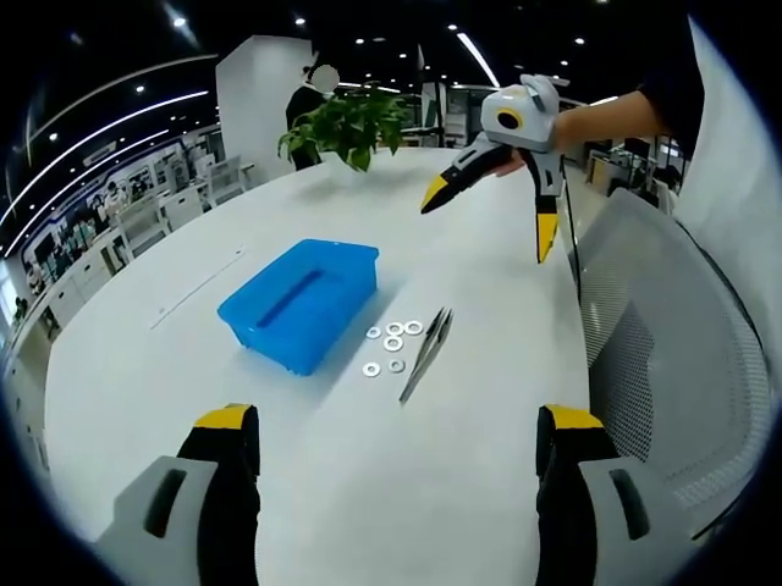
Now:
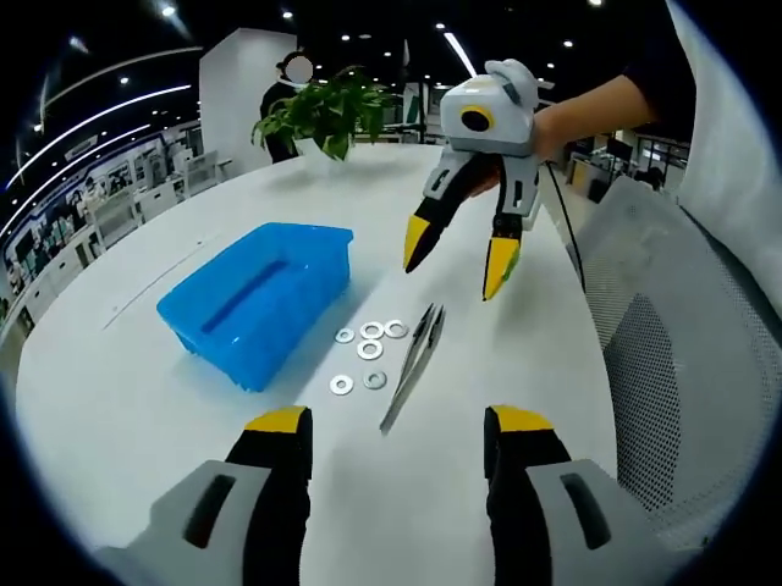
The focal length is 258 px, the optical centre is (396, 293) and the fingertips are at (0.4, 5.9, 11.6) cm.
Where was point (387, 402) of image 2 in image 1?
[404, 382]
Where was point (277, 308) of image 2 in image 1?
[321, 310]
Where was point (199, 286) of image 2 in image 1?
[254, 292]
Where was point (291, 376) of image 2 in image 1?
[332, 363]
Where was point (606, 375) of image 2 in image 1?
[587, 371]
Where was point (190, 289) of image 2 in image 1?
[246, 295]
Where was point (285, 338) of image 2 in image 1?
[327, 334]
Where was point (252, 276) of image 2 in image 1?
[295, 283]
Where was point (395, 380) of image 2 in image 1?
[411, 366]
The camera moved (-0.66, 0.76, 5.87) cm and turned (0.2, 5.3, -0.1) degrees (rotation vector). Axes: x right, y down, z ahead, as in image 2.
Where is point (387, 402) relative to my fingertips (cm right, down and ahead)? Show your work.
Same point in image 1: (404, 382)
Lens distortion: too large to triangulate
Depth by eye ≈ 15.8 cm
Right of the camera ≈ -0.6 cm
Down from the camera ≈ 7.1 cm
Offset = (right, down, depth) - fingertips = (-0.6, 7.1, 15.8) - (0.4, 5.9, 11.6) = (-1.0, 1.2, 4.2) cm
Would the fingertips close on that exact spot? no
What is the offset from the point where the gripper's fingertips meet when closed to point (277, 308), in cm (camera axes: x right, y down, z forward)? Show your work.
Same point in image 1: (321, 310)
Lens distortion: too large to triangulate
Depth by eye ≈ 16.2 cm
Right of the camera ≈ -8.0 cm
Down from the camera ≈ 1.0 cm
Offset = (right, down, depth) - fingertips = (-8.0, 1.0, 16.2) - (0.4, 5.9, 11.6) = (-8.4, -4.9, 4.6) cm
Would the fingertips close on that exact spot? no
